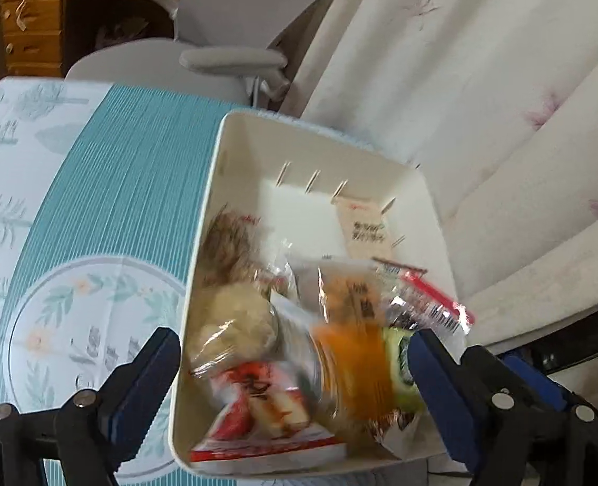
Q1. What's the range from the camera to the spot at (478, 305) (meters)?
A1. 0.265 meters

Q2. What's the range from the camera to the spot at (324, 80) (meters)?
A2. 0.497 meters

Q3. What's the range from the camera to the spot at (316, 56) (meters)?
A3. 0.592 meters

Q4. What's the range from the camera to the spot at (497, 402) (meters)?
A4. 0.068 meters

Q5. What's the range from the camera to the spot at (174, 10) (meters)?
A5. 0.768 meters

